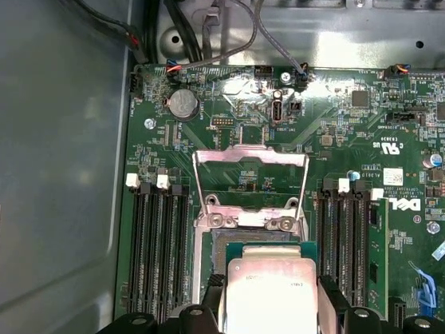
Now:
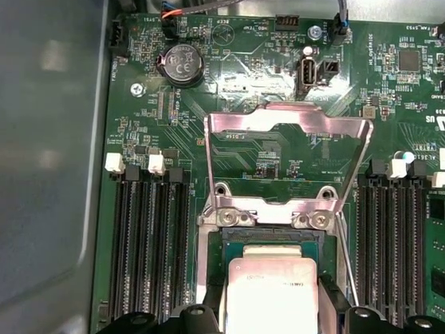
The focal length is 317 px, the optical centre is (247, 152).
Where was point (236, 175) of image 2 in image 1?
[223, 188]
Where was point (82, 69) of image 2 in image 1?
[109, 111]
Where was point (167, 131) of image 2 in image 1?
[172, 155]
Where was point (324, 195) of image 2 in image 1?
[292, 204]
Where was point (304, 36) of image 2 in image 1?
[277, 80]
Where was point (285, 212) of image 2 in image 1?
[259, 218]
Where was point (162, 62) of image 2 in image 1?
[167, 103]
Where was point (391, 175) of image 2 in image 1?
[338, 190]
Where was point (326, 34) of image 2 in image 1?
[294, 78]
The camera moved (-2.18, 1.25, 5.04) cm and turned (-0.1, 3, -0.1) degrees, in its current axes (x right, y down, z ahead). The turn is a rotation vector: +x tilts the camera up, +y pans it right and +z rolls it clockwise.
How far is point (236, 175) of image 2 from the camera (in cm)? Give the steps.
In image 1: (223, 188)
Lens distortion: small
Without the rotation = (223, 188) rotated by (0.1, -3, 0.1) degrees = (206, 188)
Disparity in x = 206 - 236 = -30 px
Pixels from centre = 206 - 247 = -41 px
Depth = (focal length * move right - pixels from centre * move ahead) / disparity = (317 * (-2.18) - (-41) * 5.04) / (-30) = (-691.06 - (-206.64)) / (-30) = -484.42 / (-30) = 16.1 cm
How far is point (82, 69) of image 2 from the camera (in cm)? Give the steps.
In image 1: (109, 111)
Lens distortion: small
Without the rotation = (109, 111) rotated by (0.1, -3, 0.1) degrees = (89, 109)
Disparity in y = 109 - 69 = 40 px
Pixels from centre = 109 - 152 = -43 px
Depth = (focal length * move down - pixels from centre * move ahead) / disparity = (317 * 1.25 - (-43) * 5.04) / 40 = (396.25 - (-216.72)) / 40 = 612.97 / 40 = 15.3 cm
